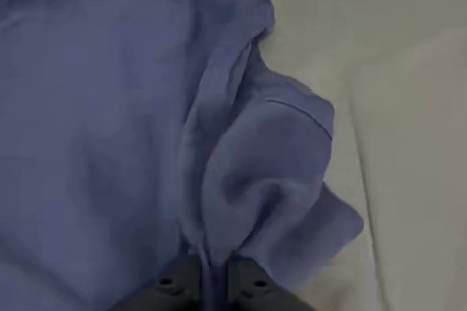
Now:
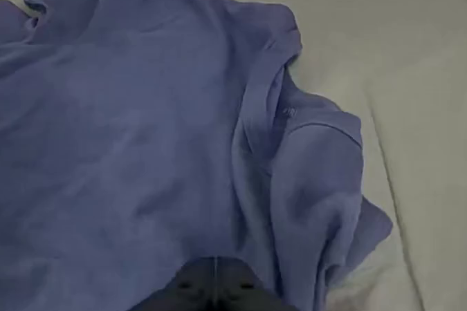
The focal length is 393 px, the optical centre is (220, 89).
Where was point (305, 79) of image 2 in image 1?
[278, 61]
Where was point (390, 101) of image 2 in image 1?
[372, 90]
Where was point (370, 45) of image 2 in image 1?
[353, 28]
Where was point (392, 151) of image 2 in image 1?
[371, 147]
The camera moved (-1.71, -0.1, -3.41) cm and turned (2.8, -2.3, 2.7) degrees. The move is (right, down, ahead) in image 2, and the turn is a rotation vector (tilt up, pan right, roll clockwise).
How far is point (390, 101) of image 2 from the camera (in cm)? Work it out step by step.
Match in image 1: (372, 90)
Lens distortion: too large to triangulate
Depth by eye ≈ 31.2 cm
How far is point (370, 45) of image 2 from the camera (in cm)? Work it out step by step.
Match in image 1: (353, 28)
Lens distortion: too large to triangulate
Depth by eye ≈ 36.5 cm
